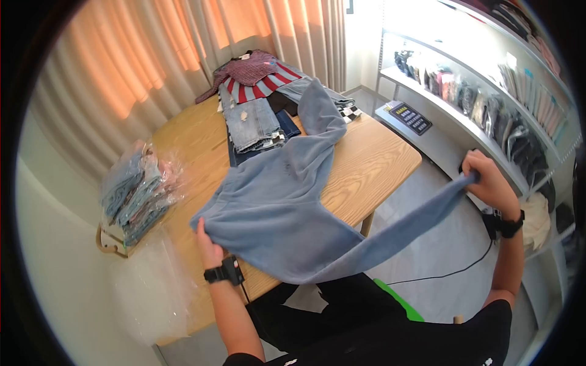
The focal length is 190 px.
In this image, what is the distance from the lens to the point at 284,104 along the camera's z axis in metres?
0.767

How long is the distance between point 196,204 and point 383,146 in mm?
685

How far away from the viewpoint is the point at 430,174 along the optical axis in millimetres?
1302

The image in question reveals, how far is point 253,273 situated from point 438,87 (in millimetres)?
1594

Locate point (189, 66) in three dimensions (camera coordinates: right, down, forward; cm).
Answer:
(-72.1, -78.6, 83.2)

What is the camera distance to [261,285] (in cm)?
43.1

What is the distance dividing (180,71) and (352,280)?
1.481 meters

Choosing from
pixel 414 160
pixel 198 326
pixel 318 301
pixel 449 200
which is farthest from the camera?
pixel 318 301

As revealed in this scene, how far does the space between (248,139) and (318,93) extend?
0.325m

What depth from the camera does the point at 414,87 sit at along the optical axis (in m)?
1.094

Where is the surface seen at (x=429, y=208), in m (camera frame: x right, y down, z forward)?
(0.243, 0.036, 0.302)

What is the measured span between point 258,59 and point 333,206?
3.238 feet

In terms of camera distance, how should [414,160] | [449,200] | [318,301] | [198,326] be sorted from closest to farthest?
[449,200]
[198,326]
[414,160]
[318,301]

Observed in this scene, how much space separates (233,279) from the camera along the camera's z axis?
0.378m

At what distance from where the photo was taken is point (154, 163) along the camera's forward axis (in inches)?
19.37

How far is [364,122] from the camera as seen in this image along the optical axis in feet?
2.198

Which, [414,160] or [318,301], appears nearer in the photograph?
[414,160]

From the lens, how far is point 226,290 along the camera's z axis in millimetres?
355

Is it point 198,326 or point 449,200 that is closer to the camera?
point 449,200

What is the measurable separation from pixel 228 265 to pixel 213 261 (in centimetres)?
4.0

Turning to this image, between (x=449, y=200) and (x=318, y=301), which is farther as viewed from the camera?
(x=318, y=301)

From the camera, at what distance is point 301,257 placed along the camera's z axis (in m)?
0.447

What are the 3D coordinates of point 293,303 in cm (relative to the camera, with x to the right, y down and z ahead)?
(-6.0, 73.8, 105.8)
